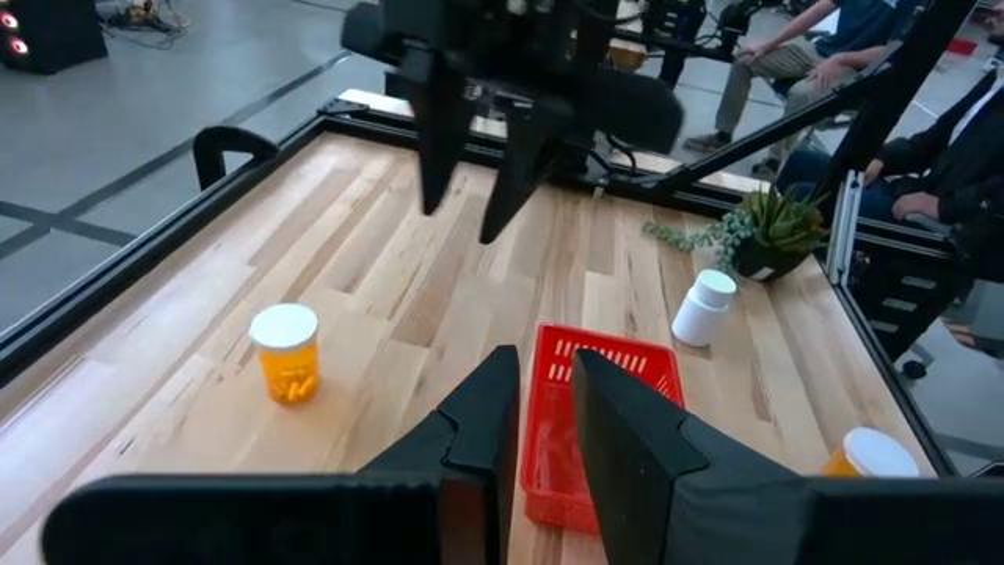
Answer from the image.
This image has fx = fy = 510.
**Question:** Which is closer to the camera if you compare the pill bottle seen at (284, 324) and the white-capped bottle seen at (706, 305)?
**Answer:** Pretty sure it's the pill bottle.

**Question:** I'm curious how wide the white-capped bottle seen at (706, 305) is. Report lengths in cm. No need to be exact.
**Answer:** Somewhere near 4 cm.

